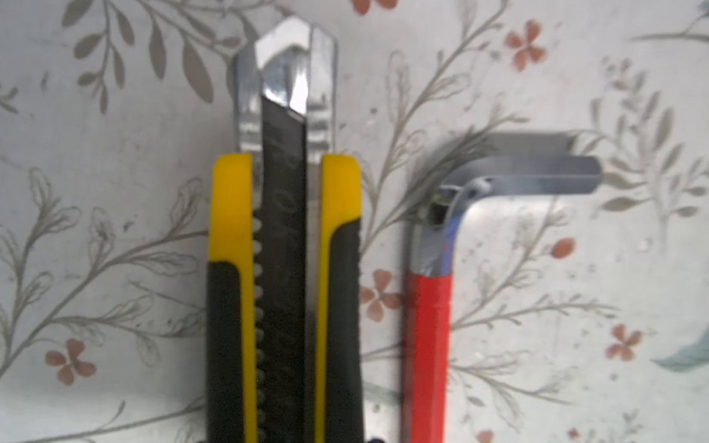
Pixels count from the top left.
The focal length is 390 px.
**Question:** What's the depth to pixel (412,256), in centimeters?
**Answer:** Maybe 11.5 cm.

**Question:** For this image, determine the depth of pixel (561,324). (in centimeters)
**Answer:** Somewhere near 13.5 cm.

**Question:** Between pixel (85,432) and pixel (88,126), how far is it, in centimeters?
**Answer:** roughly 7.8 cm

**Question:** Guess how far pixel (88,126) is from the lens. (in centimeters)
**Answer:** It's 9.0 cm away.

